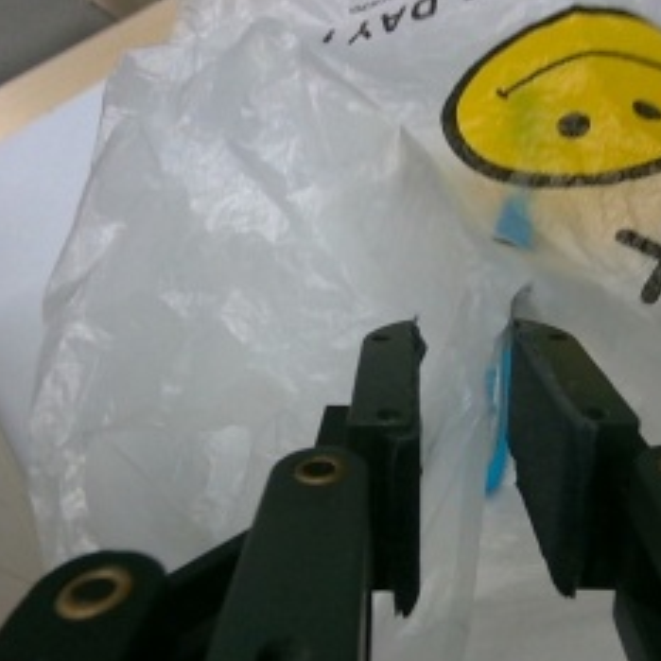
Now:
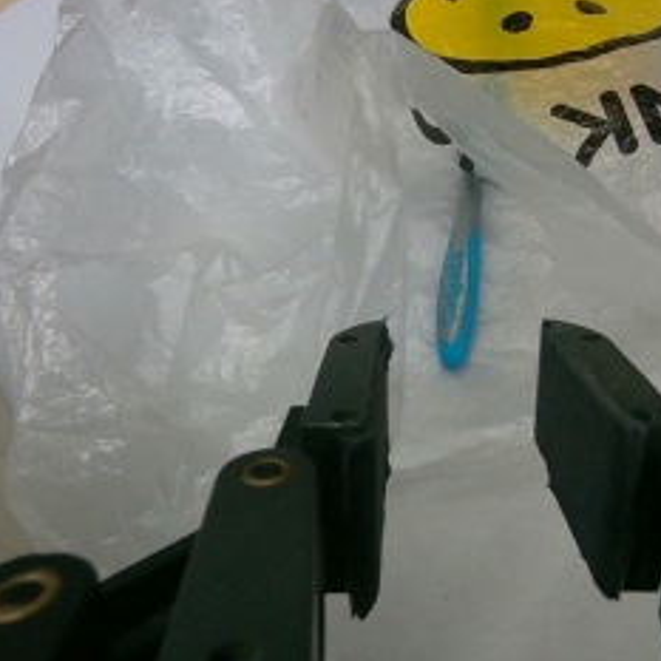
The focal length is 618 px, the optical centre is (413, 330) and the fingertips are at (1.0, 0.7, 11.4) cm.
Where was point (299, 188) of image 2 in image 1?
[345, 322]
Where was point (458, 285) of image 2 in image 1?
[491, 406]
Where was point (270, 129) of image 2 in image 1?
[316, 246]
